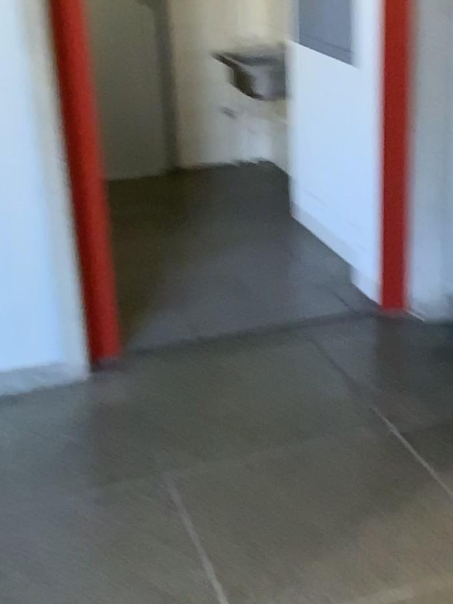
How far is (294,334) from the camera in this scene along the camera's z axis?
144 inches

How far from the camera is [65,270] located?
3427 mm

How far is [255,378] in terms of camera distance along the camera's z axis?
336 cm

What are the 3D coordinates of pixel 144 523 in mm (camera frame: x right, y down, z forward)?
(-200, 550, 2662)

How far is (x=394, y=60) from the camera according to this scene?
137 inches

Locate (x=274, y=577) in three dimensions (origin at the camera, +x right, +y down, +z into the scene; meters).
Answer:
(0.11, 0.63, 2.42)

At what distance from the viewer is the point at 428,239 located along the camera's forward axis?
12.3 ft

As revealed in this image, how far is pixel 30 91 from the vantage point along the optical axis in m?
3.21

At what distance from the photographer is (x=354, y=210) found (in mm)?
3898

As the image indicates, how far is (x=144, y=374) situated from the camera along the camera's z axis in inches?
135

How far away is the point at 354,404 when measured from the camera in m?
3.18
